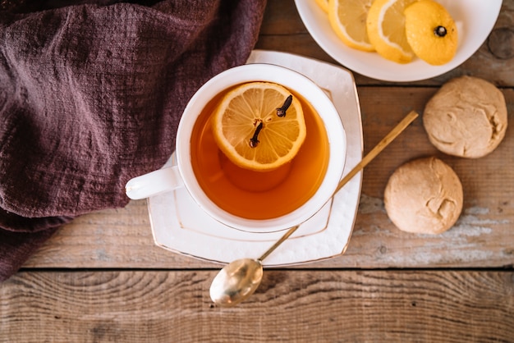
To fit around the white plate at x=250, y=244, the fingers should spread 12cm.
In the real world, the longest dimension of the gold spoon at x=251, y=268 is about 16cm.
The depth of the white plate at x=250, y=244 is 40cm.
